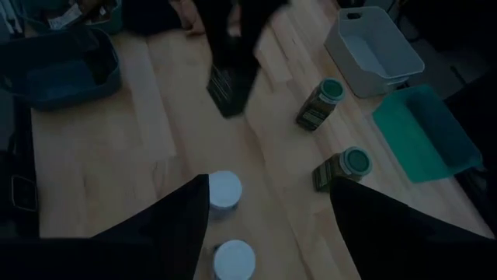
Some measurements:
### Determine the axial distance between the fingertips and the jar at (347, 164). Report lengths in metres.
0.227 m

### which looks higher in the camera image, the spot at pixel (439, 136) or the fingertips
the spot at pixel (439, 136)

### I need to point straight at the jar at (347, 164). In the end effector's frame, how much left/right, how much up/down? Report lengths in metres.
0.126 m to the right, then 0.100 m down

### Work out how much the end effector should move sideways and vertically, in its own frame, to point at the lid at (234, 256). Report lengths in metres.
0.029 m to the left, then 0.156 m down

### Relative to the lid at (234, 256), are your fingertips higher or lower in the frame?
higher

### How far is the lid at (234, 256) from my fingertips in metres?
0.196 m

